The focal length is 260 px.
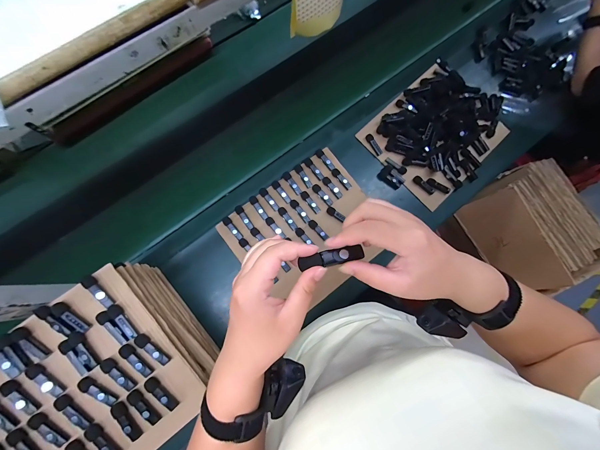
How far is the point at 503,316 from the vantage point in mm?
258

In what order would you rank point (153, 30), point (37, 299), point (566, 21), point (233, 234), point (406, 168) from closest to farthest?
point (153, 30)
point (37, 299)
point (233, 234)
point (406, 168)
point (566, 21)

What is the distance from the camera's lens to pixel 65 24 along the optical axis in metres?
0.258

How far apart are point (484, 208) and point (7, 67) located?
0.984 m

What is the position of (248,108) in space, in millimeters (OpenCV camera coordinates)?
(-154, -352, 777)

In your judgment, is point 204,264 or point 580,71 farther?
point 580,71

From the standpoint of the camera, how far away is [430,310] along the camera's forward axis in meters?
0.286

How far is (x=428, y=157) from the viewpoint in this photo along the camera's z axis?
0.690m

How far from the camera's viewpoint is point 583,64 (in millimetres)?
723

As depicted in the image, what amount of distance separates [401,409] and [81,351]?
0.480m

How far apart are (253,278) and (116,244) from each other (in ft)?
1.918

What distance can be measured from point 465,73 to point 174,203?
0.952 meters

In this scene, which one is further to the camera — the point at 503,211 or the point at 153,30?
the point at 503,211

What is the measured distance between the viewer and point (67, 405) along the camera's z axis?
1.329 ft

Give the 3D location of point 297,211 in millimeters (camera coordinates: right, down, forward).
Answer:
(-5, -33, 633)

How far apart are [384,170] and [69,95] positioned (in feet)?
2.081

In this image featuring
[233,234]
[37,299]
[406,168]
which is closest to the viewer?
[37,299]

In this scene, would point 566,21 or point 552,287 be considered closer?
point 552,287

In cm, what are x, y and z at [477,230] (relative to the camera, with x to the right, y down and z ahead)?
(56.0, 1.6, 81.3)

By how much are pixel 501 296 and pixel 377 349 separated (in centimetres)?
14.7

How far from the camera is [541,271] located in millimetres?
726

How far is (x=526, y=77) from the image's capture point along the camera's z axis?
2.493 feet

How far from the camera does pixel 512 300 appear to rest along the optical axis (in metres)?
0.258
